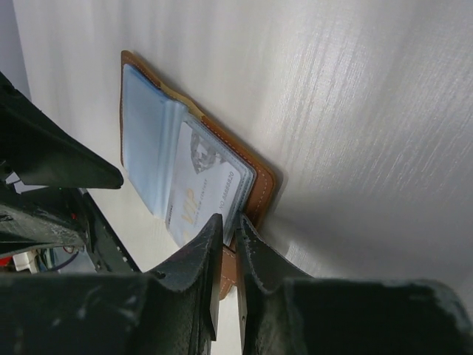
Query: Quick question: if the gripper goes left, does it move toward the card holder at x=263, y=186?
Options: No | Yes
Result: No
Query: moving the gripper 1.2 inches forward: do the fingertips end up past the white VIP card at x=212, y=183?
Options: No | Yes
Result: Yes
